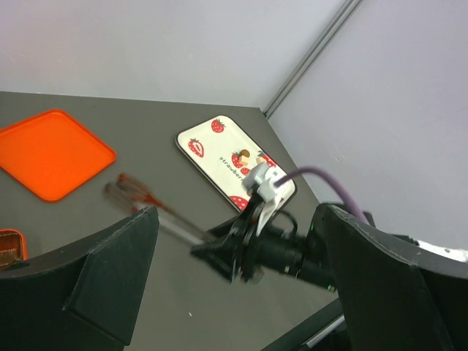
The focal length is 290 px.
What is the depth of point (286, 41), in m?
0.883
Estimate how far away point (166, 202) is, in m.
0.659
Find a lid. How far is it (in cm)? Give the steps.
Position in the image: (51, 152)
Edges: (13, 124), (85, 182)
Size in pixels = √((85 - 13)² + (182 - 124)²) = 92 px
True size ≈ 18.9 cm
Distance from the camera = focal length · true size / size in pixels = 290 · 18.9 / 92 = 59.6 cm
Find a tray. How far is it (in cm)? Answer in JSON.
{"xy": [208, 150], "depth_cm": 83.0}
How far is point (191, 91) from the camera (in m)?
0.881
